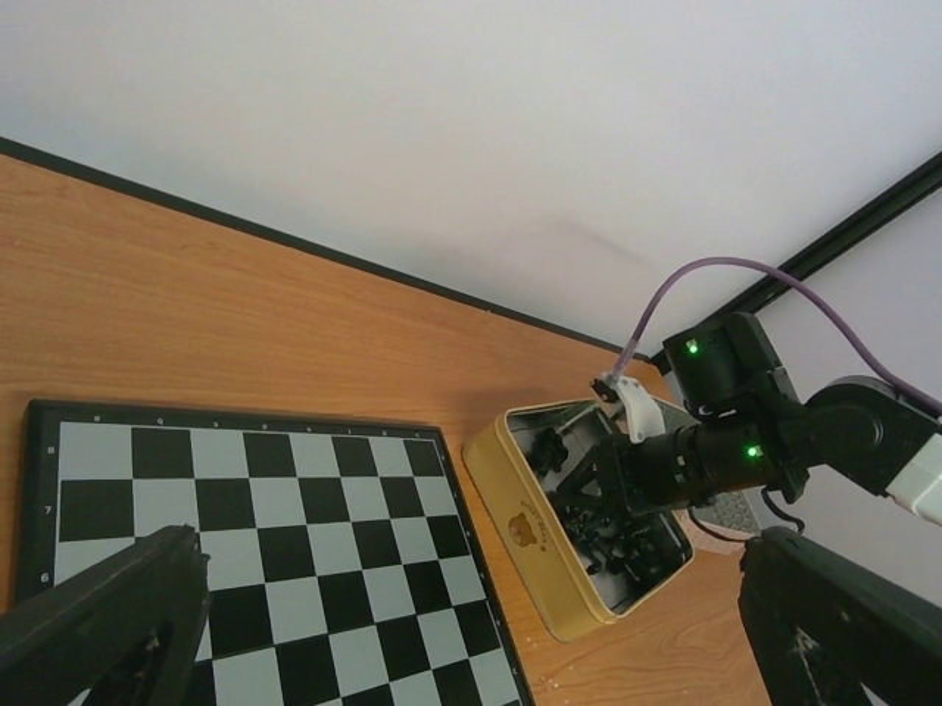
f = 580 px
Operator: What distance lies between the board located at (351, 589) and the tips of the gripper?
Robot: Around 277 millimeters to the board located at (351, 589).
